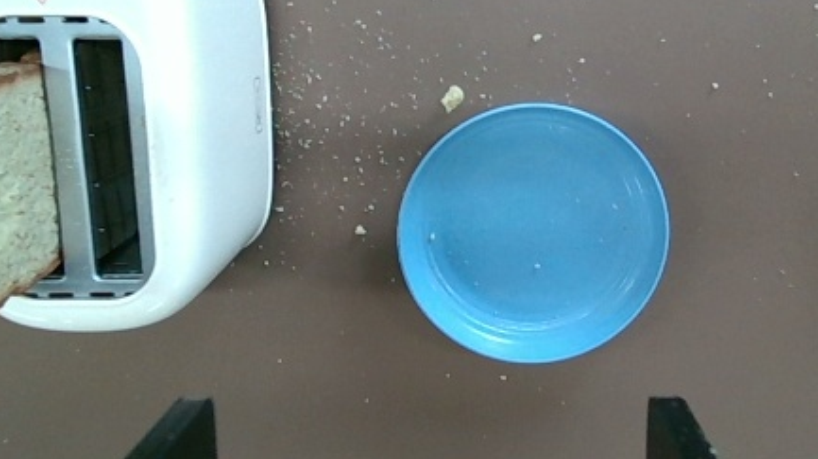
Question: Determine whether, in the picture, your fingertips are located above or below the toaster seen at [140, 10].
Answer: below

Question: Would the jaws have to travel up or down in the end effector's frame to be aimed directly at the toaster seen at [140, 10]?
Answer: up

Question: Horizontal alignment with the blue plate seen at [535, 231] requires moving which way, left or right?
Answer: right

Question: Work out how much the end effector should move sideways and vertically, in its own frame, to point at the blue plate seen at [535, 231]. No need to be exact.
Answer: right: 5 cm, down: 4 cm

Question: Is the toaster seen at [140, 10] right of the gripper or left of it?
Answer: left

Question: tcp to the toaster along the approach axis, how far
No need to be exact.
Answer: approx. 21 cm

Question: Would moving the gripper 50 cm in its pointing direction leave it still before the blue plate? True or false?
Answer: false

